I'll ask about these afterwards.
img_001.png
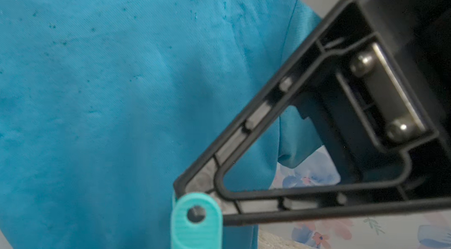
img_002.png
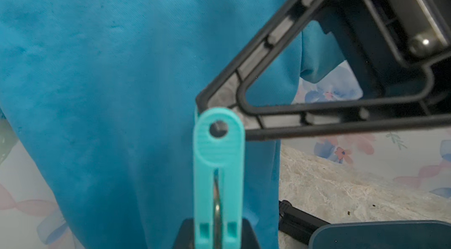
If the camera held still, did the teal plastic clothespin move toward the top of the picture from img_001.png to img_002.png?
yes

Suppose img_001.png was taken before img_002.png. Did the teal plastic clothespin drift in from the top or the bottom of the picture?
the bottom

